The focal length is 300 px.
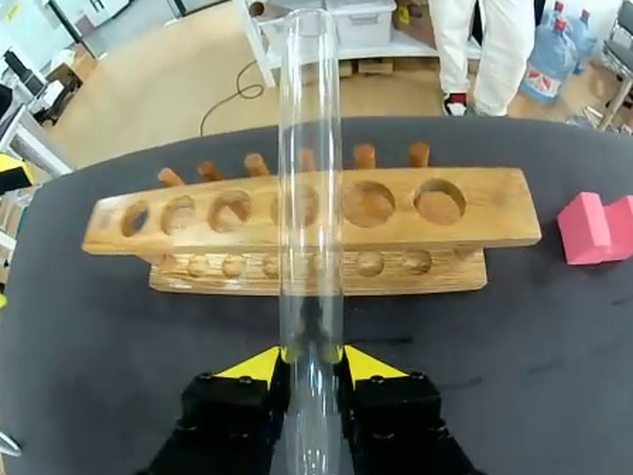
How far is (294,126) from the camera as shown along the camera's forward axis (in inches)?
3.74

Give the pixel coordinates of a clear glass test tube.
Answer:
(308, 195)

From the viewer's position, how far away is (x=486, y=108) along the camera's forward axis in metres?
1.05

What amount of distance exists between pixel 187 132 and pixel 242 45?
32.66 inches

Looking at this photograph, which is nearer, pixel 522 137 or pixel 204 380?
pixel 204 380

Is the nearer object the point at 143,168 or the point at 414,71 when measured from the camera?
the point at 143,168

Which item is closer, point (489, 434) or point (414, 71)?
point (489, 434)

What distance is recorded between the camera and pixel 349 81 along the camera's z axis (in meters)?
1.36

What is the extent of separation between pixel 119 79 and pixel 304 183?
304.5 centimetres

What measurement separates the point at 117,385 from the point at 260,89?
159.9cm

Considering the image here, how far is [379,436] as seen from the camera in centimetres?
6.1

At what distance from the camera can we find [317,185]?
9.6 cm

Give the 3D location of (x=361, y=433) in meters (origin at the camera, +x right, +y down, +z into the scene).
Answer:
(0.011, 0.048, 0.062)

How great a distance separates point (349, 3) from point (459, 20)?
1.743ft

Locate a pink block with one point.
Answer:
[604,228]

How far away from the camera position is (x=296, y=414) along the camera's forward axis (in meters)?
0.09

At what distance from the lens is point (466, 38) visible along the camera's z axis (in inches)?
34.01

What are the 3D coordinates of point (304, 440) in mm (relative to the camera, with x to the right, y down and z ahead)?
(-4, 69, 85)

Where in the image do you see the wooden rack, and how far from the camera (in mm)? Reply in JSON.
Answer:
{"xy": [407, 232], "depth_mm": 111}

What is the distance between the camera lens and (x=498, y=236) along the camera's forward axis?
0.10m
